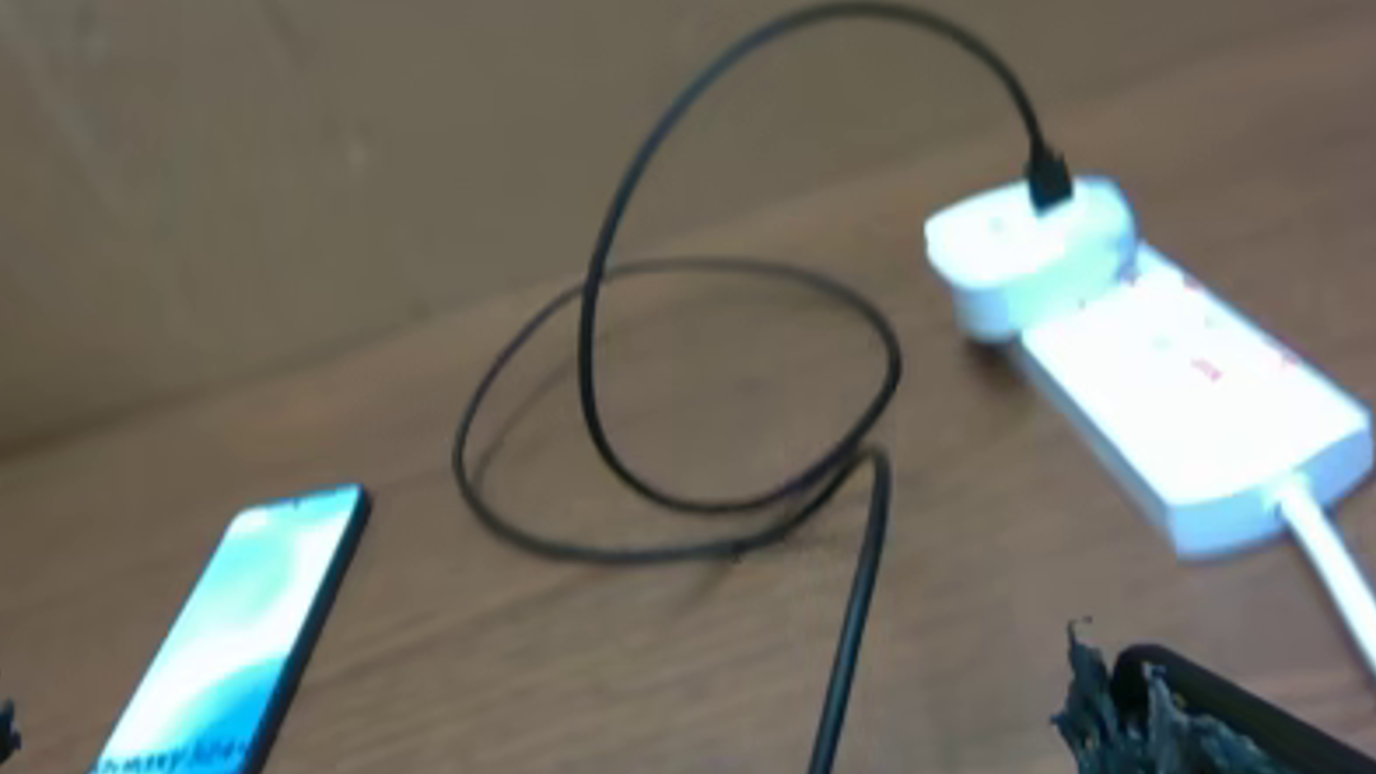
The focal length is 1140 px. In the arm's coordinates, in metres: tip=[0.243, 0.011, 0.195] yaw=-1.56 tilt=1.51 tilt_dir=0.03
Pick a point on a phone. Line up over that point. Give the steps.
Phone: pixel (204, 709)
Going straight down, the gripper lands: below the image
Offset right in the image ≈ -0.222 m
Offset up in the image ≈ 0.237 m
Image right, in the arm's axes = (cos(yaw), sin(yaw)) = (cos(-1.56), sin(-1.56)) = (0.011, -1.000)
Image up, in the arm's axes = (-sin(yaw), cos(yaw)) = (1.000, 0.011)
Move = offset right × image right + offset up × image up = -0.222 × (0.011, -1.000) + 0.237 × (1.000, 0.011) = (0.235, 0.225) m
Target = tip + move = (0.243, 0.011) + (0.235, 0.225) = (0.478, 0.236) m
Distance to move = √(0.235² + 0.225²) = 0.325 m
Lined up before moving (within 0.02 m)? 0.325 ≥ 0.02, so no
